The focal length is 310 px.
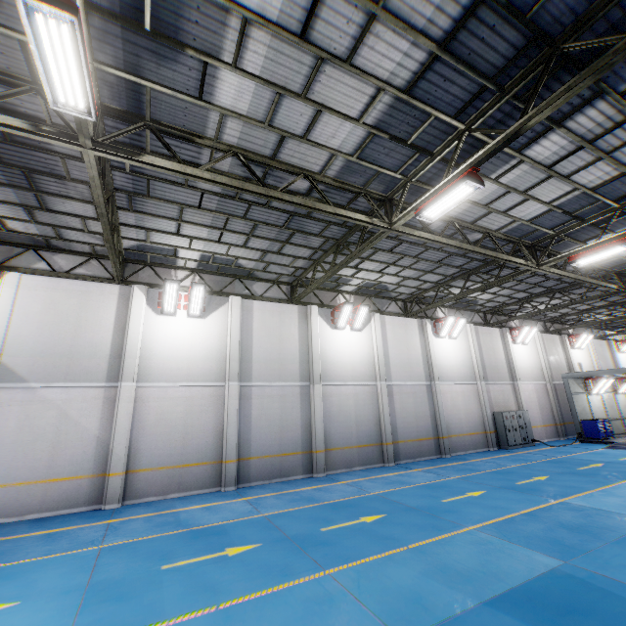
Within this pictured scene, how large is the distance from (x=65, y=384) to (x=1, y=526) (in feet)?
13.7

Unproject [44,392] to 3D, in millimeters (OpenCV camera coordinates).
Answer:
(-9134, 2712, 10648)

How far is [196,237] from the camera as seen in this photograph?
456 inches

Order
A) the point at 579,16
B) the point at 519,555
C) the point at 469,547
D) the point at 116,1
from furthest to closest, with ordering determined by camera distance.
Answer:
the point at 469,547
the point at 519,555
the point at 579,16
the point at 116,1

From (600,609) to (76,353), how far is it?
1471cm

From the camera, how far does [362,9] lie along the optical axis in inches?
201

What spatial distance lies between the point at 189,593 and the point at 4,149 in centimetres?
1042

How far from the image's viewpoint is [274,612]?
4.79m

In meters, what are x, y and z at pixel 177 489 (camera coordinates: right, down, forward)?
(-5.01, 6.54, 11.59)

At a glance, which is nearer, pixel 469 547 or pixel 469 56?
pixel 469 56

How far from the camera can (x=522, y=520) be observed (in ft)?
26.2

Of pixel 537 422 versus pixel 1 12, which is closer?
pixel 1 12

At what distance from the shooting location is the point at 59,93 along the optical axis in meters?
4.73

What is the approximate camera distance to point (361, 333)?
17328mm

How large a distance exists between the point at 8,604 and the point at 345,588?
18.7 ft

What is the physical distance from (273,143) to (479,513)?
11.2 meters

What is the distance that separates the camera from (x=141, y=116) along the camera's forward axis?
267 inches

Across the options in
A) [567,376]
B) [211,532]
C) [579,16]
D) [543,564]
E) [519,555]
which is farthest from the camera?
[567,376]

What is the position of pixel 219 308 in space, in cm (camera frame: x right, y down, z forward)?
(-422, -20, 1415)

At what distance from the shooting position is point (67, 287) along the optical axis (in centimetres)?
1177

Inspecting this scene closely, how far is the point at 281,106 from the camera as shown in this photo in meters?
6.70

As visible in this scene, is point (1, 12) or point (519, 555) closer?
point (1, 12)

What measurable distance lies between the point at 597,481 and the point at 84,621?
50.1 feet
